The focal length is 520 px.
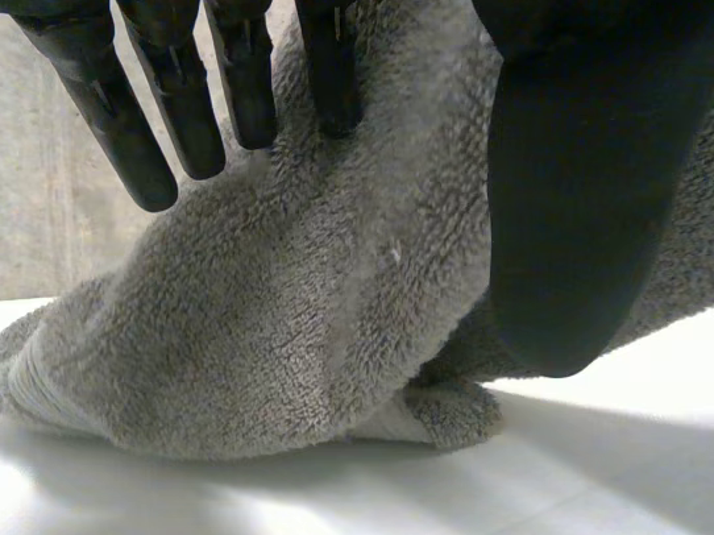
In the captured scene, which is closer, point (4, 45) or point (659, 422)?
point (659, 422)

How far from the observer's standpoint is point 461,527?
205mm

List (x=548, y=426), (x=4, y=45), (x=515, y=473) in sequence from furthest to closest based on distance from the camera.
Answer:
(x=4, y=45), (x=548, y=426), (x=515, y=473)

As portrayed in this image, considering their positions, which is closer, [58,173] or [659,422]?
[659,422]

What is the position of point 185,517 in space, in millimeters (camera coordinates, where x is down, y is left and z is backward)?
(94, 65, -189)

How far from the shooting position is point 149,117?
601mm

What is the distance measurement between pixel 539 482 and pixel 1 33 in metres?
0.623

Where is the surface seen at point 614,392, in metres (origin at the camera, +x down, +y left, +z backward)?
(0.088, -0.181, -0.367)

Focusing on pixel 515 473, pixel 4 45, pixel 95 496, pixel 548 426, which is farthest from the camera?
pixel 4 45

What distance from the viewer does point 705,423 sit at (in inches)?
13.27

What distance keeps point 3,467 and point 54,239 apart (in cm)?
41.0

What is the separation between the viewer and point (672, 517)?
0.234m

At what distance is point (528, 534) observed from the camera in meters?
0.207

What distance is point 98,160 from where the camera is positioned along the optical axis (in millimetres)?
576

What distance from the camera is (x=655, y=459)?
0.282 m

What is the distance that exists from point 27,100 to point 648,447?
630 mm

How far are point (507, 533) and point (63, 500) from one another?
176 mm

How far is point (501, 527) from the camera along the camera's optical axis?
8.20 inches

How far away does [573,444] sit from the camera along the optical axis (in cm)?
28.6

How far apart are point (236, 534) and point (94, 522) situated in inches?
2.05

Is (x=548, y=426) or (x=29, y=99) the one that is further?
(x=29, y=99)

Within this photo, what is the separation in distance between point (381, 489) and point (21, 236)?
509mm

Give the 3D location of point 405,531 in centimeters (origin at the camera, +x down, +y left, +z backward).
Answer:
(10.3, -1.9, -19.8)
